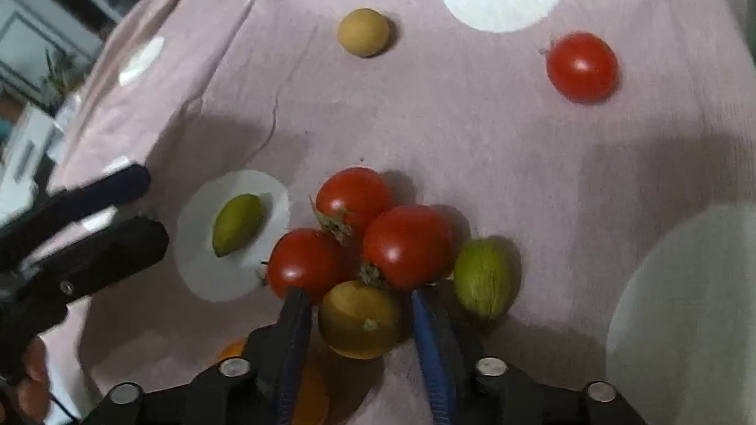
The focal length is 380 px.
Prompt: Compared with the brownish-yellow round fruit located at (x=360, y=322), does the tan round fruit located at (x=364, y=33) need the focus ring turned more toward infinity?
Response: yes

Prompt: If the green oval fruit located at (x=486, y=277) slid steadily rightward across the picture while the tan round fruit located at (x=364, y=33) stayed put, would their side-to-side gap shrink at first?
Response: no

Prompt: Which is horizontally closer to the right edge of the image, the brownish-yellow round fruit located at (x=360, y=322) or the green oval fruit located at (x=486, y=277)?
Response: the green oval fruit

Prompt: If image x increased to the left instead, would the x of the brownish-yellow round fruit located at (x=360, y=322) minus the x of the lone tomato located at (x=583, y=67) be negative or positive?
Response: positive

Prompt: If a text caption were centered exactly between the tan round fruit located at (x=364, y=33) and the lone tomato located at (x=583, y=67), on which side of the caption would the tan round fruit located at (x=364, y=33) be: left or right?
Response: left

